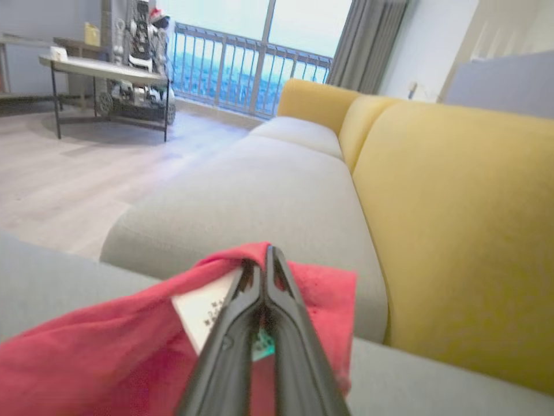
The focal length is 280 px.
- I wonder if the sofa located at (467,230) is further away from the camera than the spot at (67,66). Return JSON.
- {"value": false}
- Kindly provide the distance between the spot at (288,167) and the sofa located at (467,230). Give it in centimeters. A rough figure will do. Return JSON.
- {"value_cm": 62}
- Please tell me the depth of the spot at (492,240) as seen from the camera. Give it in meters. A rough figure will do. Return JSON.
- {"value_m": 0.41}
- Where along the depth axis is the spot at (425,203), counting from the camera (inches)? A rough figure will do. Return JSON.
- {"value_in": 24}
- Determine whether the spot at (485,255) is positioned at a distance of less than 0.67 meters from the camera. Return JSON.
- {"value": true}
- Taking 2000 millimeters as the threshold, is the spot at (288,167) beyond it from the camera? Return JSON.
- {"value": false}
